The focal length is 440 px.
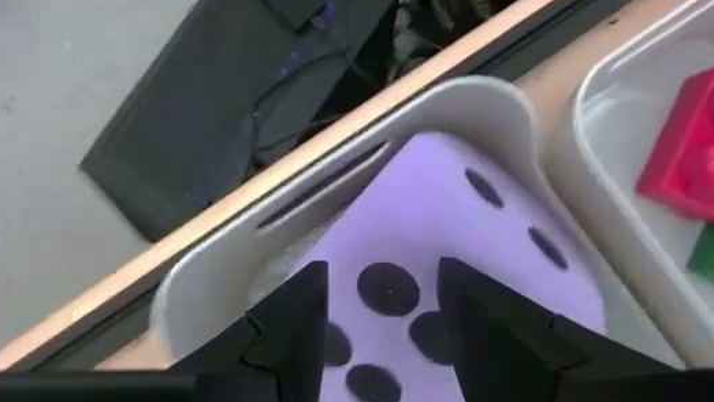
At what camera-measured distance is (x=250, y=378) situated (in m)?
0.051

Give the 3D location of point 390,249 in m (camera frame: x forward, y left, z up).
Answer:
(0.120, -0.009, -0.013)

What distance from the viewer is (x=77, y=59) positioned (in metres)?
1.084

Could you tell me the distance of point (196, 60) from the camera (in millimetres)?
586

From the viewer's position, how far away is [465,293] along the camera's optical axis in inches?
3.40

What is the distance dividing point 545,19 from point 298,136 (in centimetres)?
40.5

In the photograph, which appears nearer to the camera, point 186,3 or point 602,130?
point 602,130

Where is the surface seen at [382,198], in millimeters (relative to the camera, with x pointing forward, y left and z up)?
(122, -7, 1)

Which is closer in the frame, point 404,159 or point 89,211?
point 404,159

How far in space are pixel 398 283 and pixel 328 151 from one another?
100 millimetres

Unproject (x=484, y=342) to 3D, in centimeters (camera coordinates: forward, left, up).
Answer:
(7.9, -2.2, -2.5)

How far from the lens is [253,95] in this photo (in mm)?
585

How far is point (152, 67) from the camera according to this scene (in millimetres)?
585

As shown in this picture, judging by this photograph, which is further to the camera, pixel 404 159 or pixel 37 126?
pixel 37 126

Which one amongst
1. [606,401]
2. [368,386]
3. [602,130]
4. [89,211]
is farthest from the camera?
[89,211]

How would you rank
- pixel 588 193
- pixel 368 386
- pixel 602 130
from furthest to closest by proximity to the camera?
pixel 602 130
pixel 588 193
pixel 368 386

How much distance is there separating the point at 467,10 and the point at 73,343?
2.794 ft

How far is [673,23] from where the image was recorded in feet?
0.594

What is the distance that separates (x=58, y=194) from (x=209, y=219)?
1.061 metres

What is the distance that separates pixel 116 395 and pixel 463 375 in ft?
0.235

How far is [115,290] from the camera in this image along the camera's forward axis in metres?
0.201

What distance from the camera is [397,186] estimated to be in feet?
0.403

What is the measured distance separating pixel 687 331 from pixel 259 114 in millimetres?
522
